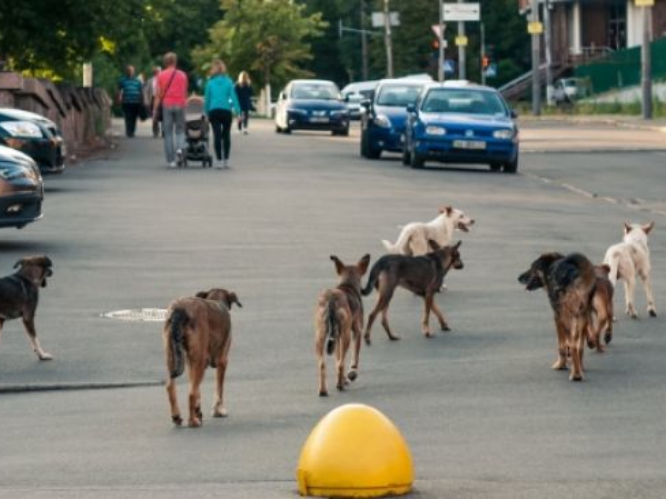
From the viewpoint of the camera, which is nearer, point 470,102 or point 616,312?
point 616,312

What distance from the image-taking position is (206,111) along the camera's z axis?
37.4 meters

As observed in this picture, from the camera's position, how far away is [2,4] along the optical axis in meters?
43.1

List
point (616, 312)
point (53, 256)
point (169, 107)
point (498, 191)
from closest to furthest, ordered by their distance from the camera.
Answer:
1. point (616, 312)
2. point (53, 256)
3. point (498, 191)
4. point (169, 107)

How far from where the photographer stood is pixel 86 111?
1868 inches

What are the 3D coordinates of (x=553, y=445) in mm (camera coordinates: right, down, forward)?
(1058, 940, 10785)

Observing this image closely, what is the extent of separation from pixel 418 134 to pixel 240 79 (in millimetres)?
23110

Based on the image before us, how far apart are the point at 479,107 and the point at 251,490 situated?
30.8 metres

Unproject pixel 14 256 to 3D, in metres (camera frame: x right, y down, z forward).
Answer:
(-2.92, 0.07, 20.63)

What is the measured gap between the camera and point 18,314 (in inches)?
560

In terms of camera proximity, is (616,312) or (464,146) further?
(464,146)

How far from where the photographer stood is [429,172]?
3786 centimetres

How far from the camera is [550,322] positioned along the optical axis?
53.4 ft

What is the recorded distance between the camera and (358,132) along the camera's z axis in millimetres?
65058

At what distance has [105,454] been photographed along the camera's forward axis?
10.6 meters

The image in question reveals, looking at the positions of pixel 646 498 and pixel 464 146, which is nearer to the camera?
pixel 646 498

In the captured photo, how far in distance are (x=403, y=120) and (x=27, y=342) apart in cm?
2904

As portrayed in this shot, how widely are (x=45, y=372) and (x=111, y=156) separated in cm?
3001

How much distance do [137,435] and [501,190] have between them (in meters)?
21.8

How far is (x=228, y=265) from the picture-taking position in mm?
19840

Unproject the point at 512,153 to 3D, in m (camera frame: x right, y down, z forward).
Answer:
(3.08, -1.65, 38.59)

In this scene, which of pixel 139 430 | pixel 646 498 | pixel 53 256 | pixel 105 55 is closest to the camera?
pixel 646 498

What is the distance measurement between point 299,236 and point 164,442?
12.0m
